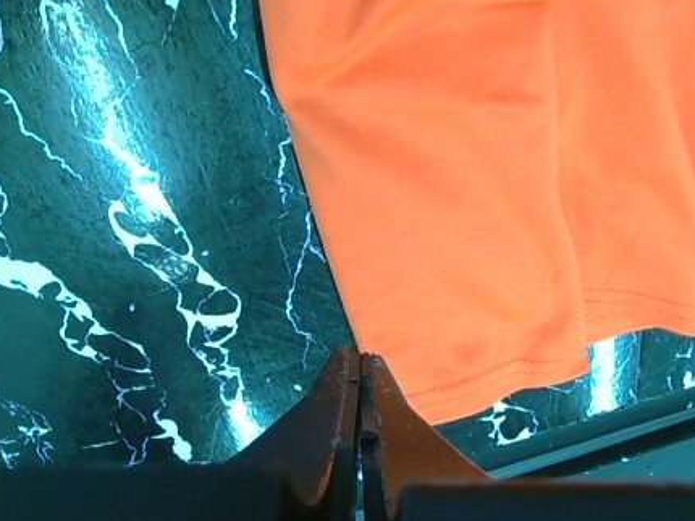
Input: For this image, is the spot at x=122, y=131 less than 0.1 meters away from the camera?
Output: No
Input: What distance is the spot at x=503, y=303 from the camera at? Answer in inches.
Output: Estimated at 10.8 inches.
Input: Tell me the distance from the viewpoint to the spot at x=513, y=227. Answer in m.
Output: Roughly 0.256 meters.
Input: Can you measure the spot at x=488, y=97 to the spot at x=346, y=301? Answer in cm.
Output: The distance is about 10.1 centimeters.
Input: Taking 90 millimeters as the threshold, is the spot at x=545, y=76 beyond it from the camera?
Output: Yes
